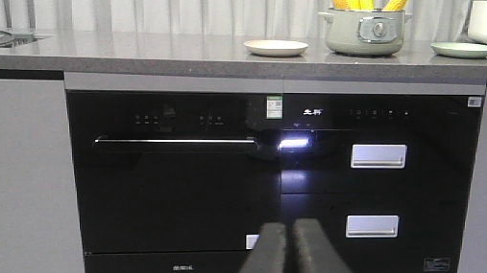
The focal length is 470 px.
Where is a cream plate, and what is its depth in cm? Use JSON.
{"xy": [277, 47], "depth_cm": 148.9}
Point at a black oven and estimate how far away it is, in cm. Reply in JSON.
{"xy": [174, 183], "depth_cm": 137.0}
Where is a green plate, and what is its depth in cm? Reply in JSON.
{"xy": [463, 49], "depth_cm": 153.6}
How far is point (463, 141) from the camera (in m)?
1.420
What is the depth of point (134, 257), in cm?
143.6
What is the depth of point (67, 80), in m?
1.263
